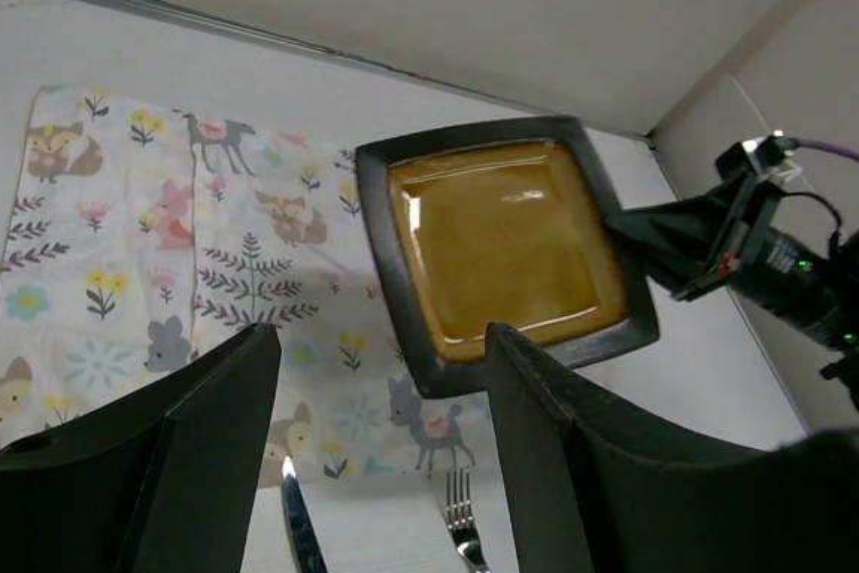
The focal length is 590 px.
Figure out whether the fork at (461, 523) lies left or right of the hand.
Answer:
I'm going with right.
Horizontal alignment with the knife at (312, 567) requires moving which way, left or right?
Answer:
Left, that's it.
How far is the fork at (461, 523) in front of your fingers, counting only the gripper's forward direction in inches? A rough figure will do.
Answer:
2 in or so.
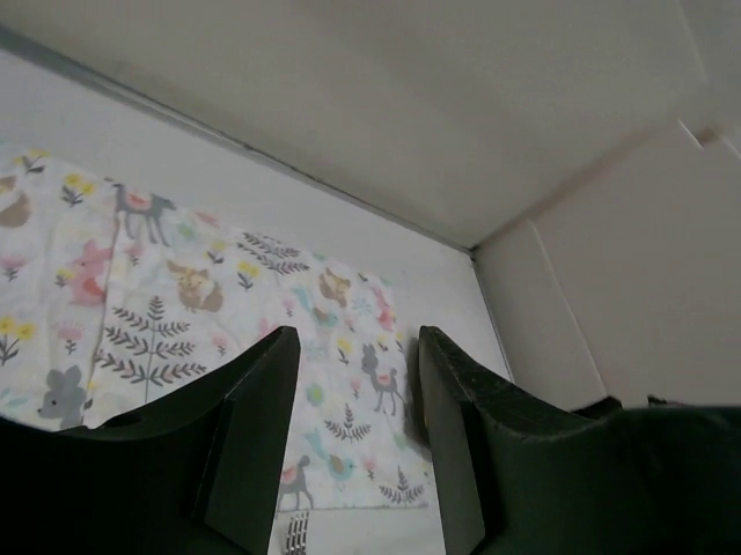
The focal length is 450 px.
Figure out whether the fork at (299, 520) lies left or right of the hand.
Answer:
I'm going with left.
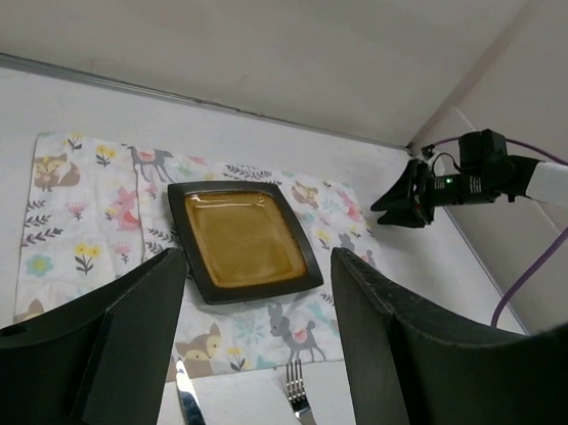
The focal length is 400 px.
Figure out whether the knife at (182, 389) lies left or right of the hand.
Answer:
I'm going with left.
